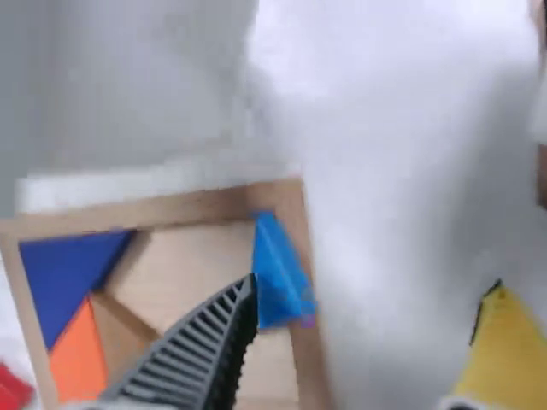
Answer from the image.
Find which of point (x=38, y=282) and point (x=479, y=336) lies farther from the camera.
point (x=38, y=282)

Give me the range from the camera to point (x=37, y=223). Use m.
0.148

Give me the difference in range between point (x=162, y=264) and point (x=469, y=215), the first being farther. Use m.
0.025

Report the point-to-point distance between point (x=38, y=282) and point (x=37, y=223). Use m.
0.023

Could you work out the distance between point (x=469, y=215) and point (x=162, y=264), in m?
0.107

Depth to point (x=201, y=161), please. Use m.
0.132

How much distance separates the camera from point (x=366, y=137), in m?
0.120

